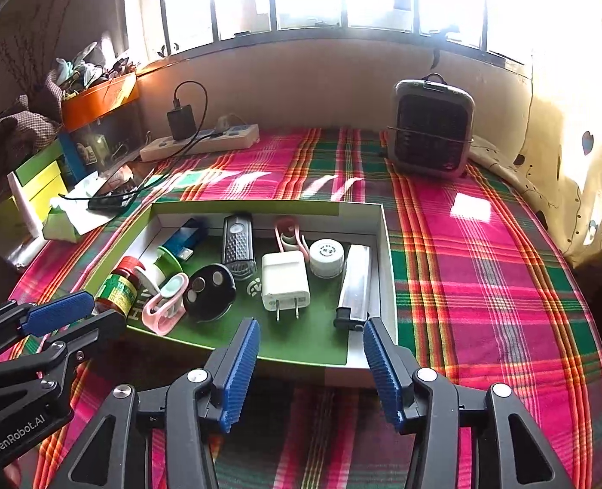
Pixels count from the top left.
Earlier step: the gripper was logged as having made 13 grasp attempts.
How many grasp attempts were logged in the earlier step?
13 grasp attempts
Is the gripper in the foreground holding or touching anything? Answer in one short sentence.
No, its blue-padded jaws are open with nothing between them.
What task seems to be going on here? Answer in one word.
Sorting
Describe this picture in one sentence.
Open gripper jaws with blue pads face a shallow green-lined box of small items, including a white plug adapter and a round black object, on a table with a bright plaid cloth.
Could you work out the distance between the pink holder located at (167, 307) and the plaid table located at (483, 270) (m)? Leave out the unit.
0.269
